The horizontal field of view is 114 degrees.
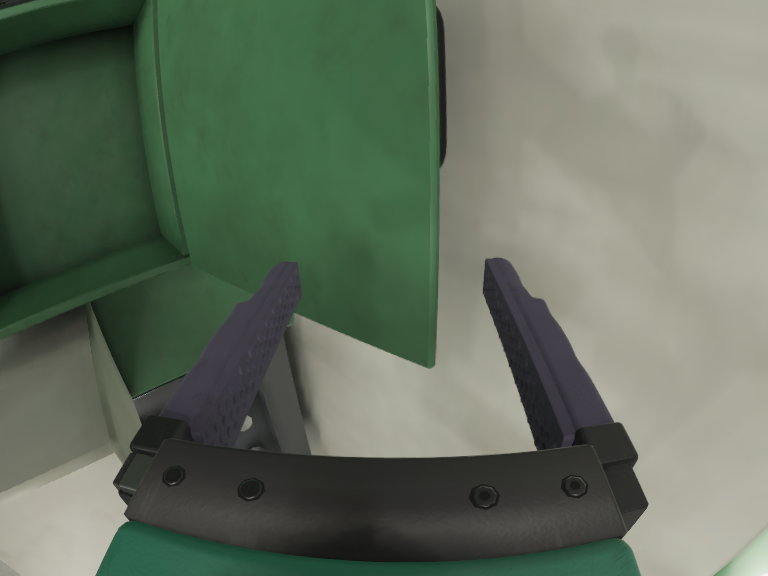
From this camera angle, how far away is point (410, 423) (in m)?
0.665

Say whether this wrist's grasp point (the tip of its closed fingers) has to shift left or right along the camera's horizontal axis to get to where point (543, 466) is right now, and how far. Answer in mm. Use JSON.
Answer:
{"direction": "right", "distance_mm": 23}

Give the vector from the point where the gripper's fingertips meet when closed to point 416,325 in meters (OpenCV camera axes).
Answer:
(0.017, 0.028, 0.065)

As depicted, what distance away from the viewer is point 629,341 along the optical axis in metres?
0.323

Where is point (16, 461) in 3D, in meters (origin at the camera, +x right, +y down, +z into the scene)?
(-0.297, 0.140, 0.188)

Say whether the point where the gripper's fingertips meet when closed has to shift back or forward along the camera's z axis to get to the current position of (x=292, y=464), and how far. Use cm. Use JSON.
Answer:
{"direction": "back", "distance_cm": 10.9}

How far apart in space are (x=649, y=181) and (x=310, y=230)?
0.278 meters

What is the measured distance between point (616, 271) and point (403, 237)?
229 mm

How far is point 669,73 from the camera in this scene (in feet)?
0.704

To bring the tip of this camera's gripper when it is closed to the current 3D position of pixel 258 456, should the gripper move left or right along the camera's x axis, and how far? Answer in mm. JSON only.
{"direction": "left", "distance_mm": 25}

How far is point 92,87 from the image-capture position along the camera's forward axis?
36.4 cm

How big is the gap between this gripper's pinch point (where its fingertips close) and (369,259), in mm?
70

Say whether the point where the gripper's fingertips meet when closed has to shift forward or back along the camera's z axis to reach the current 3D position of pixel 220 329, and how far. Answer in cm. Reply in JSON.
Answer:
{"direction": "back", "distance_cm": 5.1}

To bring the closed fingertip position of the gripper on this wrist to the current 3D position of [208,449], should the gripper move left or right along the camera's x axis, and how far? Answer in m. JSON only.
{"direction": "left", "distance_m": 0.035}

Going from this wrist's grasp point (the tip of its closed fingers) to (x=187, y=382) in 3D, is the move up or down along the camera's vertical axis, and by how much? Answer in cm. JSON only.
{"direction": "down", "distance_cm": 3.0}

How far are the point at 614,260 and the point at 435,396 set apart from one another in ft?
1.176

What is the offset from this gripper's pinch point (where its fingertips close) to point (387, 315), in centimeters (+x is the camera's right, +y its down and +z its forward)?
(-0.1, 2.2, 7.7)

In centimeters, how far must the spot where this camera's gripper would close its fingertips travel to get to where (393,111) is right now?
8.7

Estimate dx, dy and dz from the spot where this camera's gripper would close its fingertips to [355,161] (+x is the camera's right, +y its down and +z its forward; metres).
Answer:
(-0.019, -0.067, 0.044)

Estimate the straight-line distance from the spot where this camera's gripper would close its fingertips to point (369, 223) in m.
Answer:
0.066
